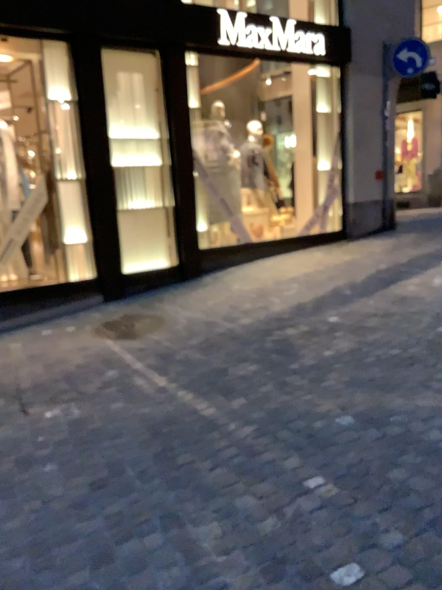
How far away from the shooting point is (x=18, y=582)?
6.61 ft

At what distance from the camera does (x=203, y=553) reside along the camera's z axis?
6.59 ft

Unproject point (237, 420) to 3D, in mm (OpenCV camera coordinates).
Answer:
(89, 682, 3052)

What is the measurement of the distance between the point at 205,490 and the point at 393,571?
88cm

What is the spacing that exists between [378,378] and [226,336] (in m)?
1.57

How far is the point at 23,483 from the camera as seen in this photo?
272cm

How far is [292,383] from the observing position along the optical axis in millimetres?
3419

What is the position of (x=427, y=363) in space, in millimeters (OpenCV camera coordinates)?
(1243, 411, 3371)

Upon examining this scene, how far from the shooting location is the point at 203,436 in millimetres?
2935

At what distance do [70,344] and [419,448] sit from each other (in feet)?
10.7

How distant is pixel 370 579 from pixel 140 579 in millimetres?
768

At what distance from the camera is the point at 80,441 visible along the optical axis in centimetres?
309

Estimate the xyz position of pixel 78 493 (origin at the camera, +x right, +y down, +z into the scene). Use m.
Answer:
(-0.64, 0.90, 2.55)

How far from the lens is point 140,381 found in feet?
12.8

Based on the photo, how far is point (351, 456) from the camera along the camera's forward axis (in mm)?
2478

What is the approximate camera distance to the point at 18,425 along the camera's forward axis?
3.43 meters

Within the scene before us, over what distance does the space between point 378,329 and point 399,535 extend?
7.77ft

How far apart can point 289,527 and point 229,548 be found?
24 cm
